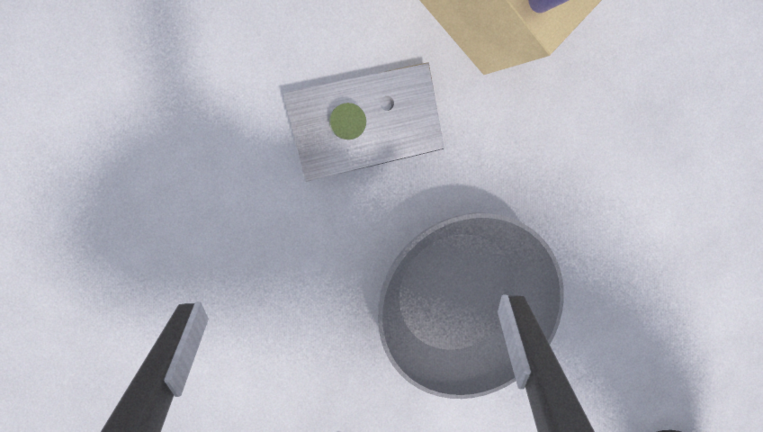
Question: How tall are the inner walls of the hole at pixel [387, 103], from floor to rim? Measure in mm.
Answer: 6 millimetres.

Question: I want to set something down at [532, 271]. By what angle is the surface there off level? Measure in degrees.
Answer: 52 deg.

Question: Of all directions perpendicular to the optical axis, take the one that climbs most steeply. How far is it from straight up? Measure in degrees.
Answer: 74 deg.

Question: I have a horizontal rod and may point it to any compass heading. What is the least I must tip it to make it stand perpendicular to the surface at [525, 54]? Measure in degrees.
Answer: 0 deg.

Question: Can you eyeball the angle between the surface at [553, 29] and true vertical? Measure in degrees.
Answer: 90 deg.

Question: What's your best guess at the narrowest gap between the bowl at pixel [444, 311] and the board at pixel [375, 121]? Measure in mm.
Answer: 36 millimetres.

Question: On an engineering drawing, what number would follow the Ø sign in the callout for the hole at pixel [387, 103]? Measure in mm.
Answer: 7 millimetres.

